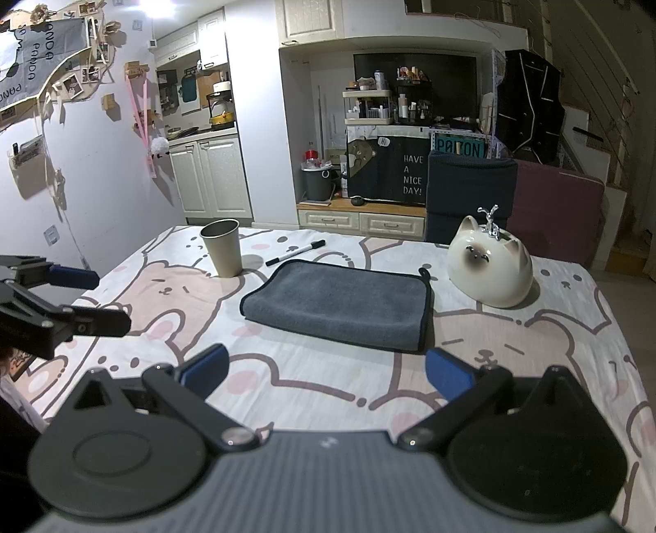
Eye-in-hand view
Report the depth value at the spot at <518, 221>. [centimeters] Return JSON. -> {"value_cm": 164.2}
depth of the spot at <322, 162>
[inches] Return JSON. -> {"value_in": 90.7}
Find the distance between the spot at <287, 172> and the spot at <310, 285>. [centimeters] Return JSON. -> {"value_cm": 190.2}
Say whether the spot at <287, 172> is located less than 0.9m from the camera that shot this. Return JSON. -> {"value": false}
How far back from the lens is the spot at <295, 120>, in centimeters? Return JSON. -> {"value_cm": 212.4}
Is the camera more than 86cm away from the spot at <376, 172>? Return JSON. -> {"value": true}
